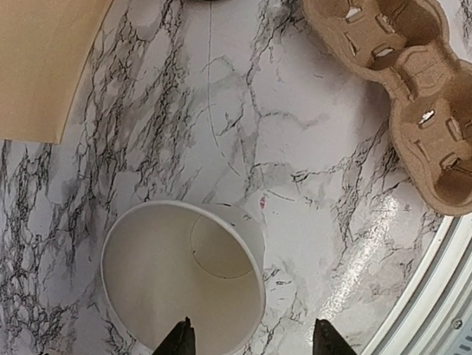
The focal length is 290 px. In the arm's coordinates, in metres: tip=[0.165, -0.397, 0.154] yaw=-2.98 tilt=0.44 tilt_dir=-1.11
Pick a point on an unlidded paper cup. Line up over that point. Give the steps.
Unlidded paper cup: pixel (183, 277)
Spot straight below the gripper: (263, 298)
Gap right in the image ≈ -0.070 m
Gap up in the image ≈ -0.018 m, after correcting for the viewing angle (in raw pixels, the point is above the landing spot)
Image right, in the arm's axes = (cos(yaw), sin(yaw)) = (cos(-2.98), sin(-2.98)) = (-0.987, -0.161)
Image up, in the arm's axes = (-sin(yaw), cos(yaw)) = (0.161, -0.987)
Move = gap right × image right + gap up × image up = -0.070 × (-0.987, -0.161) + (-0.018) × (0.161, -0.987) = (0.066, 0.029) m
Goal = tip + move = (0.165, -0.397) + (0.066, 0.029) = (0.231, -0.368) m
Distance to move = √(0.066² + 0.029²) = 0.072 m
Lined up before the move (within 0.02 m)? 0.072 ≥ 0.02, so no
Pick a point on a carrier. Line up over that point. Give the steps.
Carrier: pixel (410, 82)
Spot straight below the gripper: (263, 298)
Gap right in the image ≈ 0.099 m
Gap up in the image ≈ 0.122 m
Image right, in the arm's axes = (cos(yaw), sin(yaw)) = (cos(-2.98), sin(-2.98)) = (-0.987, -0.161)
Image up, in the arm's axes = (-sin(yaw), cos(yaw)) = (0.161, -0.987)
Move = gap right × image right + gap up × image up = 0.099 × (-0.987, -0.161) + 0.122 × (0.161, -0.987) = (-0.078, -0.136) m
Goal = tip + move = (0.165, -0.397) + (-0.078, -0.136) = (0.087, -0.533) m
Distance to move = √((-0.078)² + (-0.136)²) = 0.157 m
Lined up before the move (within 0.02 m)? 0.157 ≥ 0.02, so no
